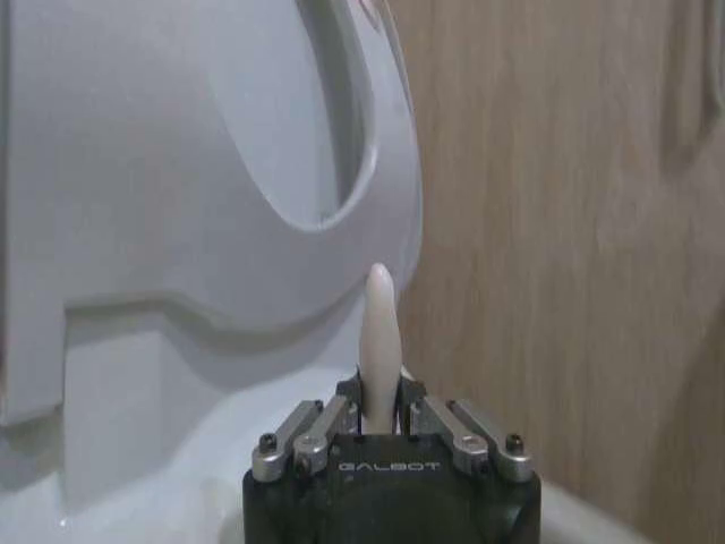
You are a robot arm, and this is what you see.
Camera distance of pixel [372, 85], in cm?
38.1 centimetres
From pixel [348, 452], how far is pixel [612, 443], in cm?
60.9 centimetres
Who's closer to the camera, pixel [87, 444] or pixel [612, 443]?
pixel [87, 444]
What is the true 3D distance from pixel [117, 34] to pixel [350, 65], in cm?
24.2 centimetres
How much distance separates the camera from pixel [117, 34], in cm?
18.9 centimetres
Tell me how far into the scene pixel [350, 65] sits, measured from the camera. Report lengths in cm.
39.0 centimetres
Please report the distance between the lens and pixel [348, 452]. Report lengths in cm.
13.1 centimetres
